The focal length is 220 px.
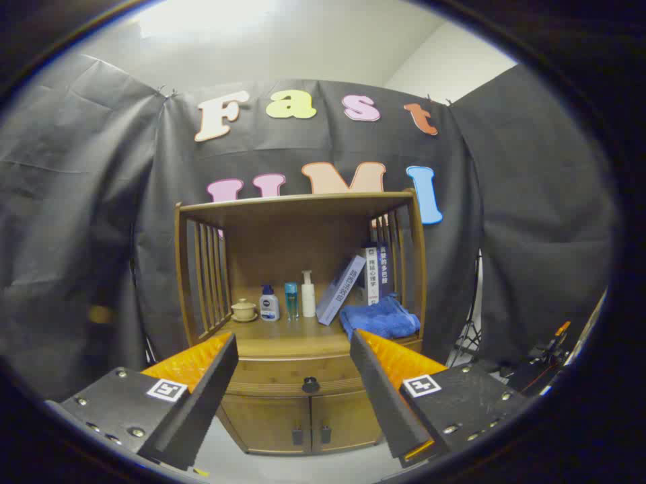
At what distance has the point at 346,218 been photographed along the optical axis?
2.389ft

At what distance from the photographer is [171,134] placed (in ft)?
2.39

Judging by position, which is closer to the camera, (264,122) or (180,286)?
(180,286)

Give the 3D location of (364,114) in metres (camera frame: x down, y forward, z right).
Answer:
(-0.761, 0.955, 0.239)

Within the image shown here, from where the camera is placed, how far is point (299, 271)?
2.580 feet

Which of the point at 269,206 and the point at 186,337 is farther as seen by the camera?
the point at 186,337

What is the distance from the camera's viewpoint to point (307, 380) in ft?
1.31

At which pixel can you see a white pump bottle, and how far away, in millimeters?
(308, 294), 725 millimeters

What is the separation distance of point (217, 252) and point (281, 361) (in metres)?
0.44

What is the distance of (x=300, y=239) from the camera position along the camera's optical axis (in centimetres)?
79.6

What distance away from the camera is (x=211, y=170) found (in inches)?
31.44

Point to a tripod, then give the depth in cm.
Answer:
(470, 343), 102.2 cm

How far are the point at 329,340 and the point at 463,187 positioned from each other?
3.439 feet

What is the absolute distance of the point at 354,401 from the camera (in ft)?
1.35

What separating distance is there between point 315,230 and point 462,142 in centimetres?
114.0

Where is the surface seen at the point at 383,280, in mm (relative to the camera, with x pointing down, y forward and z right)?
(129, 632, 184)

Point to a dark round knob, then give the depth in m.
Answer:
(310, 385), 0.384 m

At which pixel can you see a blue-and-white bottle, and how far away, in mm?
[268, 303], 677 mm

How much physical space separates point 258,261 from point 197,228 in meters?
0.30

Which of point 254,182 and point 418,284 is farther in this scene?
point 254,182

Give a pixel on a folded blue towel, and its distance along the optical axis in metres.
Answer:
(380,317), 0.493 metres

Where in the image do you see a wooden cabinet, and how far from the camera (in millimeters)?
(298, 323), 644 millimeters

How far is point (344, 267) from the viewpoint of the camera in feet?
2.32
